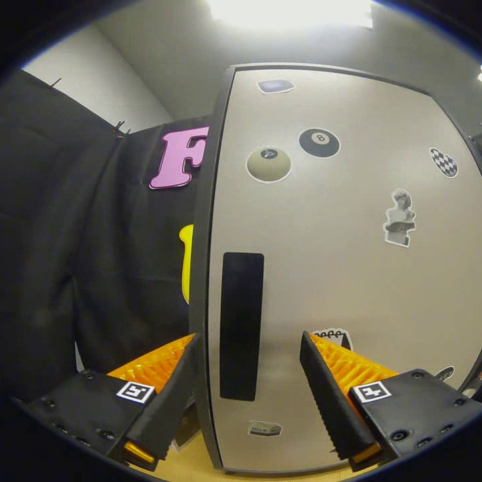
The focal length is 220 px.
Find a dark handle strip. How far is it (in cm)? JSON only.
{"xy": [242, 325], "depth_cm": 16.5}
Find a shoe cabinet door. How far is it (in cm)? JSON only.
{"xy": [359, 282], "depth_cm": 16.6}
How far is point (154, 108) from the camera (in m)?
1.939
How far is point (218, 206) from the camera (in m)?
0.187
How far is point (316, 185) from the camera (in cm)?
18.2
